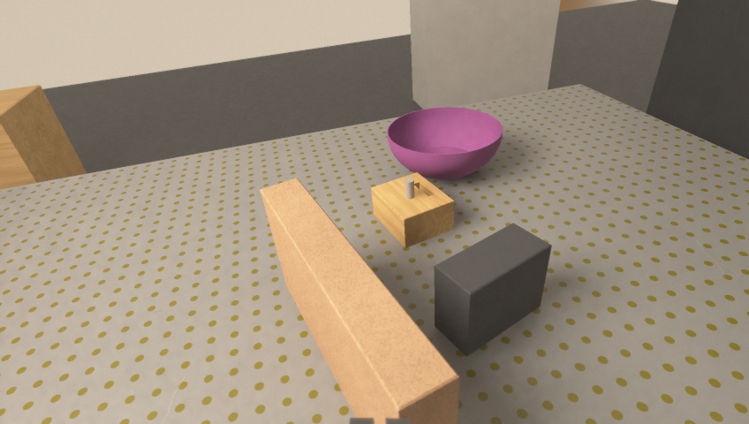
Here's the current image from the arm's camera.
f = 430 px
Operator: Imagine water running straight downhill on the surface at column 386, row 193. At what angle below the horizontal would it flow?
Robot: 0 deg
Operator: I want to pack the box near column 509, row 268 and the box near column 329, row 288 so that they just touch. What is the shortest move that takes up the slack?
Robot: 4.9 cm
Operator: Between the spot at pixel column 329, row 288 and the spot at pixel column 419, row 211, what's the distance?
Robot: 16.8 cm
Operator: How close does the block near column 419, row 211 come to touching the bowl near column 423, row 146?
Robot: 0.9 cm
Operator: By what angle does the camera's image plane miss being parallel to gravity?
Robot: 34 deg
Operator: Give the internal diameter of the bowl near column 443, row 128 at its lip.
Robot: 11.8 cm
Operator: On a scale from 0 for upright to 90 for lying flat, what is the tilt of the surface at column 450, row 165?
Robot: 15 deg
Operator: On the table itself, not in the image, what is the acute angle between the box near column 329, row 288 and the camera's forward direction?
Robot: 25 deg
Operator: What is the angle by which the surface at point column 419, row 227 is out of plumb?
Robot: 0 deg
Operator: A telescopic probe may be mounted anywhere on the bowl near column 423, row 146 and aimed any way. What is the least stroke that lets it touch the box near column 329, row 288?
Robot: 14.3 cm
